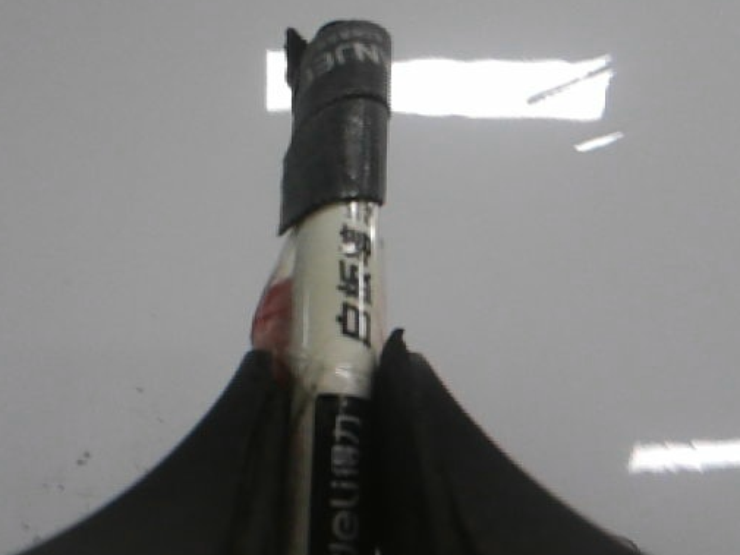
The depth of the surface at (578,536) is 7.2 cm.
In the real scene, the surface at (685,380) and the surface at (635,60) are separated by 21.9 cm, point to point.
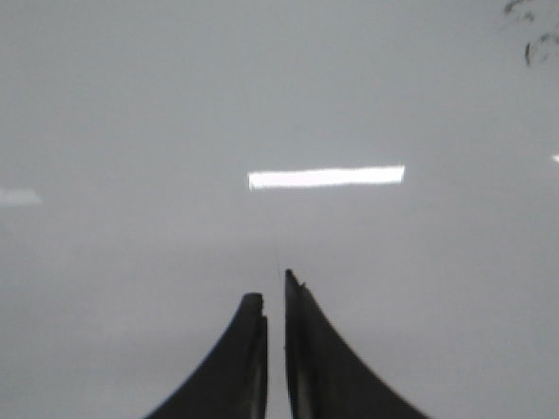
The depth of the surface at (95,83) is 32.7 cm.
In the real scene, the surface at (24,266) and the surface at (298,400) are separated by 28.4 cm, point to point.
